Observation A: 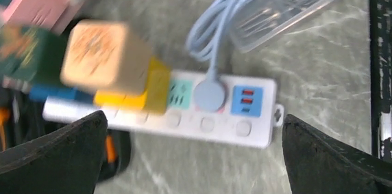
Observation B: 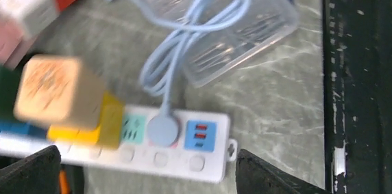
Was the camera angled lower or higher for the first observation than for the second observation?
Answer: lower
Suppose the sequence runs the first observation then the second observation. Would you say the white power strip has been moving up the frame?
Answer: no
